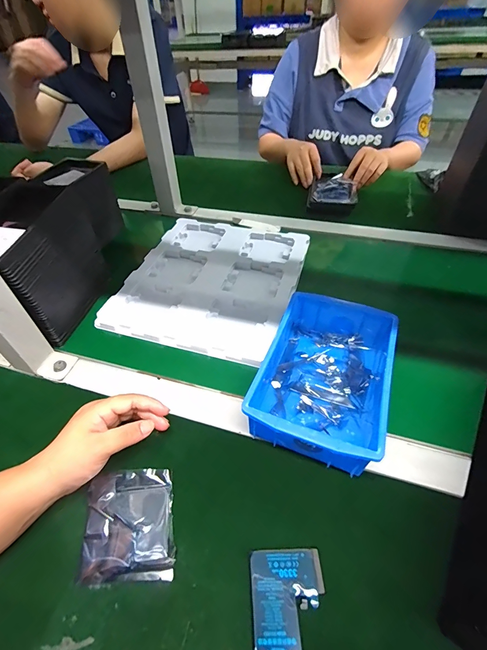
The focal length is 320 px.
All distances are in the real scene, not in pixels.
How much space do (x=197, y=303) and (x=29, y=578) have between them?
36.1cm

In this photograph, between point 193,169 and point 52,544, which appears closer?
point 52,544

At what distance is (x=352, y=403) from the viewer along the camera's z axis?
37.9 cm

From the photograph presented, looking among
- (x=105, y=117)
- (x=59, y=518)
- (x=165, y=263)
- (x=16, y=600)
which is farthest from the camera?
(x=105, y=117)

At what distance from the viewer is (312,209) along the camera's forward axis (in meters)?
0.702

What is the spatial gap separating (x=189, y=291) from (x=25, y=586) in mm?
393

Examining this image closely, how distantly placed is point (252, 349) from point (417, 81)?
0.933m

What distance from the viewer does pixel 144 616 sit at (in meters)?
0.257

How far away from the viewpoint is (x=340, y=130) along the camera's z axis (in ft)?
3.068

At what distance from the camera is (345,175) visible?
30.72 inches

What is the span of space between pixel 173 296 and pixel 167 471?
0.896 ft

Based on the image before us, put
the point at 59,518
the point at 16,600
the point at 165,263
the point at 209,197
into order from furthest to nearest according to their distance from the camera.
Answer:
the point at 209,197 > the point at 165,263 > the point at 59,518 > the point at 16,600

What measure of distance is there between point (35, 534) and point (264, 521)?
0.217m

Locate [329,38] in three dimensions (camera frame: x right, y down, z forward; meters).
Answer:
(0.229, -0.773, 0.870)

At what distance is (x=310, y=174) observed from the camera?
0.776 m

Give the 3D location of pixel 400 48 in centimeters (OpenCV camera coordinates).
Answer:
(40.8, -72.2, 85.1)

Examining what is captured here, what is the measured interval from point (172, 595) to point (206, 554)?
39 millimetres

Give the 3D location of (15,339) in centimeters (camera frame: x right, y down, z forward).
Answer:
(-28.3, 1.8, 38.3)

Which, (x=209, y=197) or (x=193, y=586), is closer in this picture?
(x=193, y=586)

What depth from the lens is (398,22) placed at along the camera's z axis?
826 millimetres

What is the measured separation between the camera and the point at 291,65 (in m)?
0.897

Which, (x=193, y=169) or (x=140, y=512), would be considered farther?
(x=193, y=169)

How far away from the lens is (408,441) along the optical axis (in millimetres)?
364
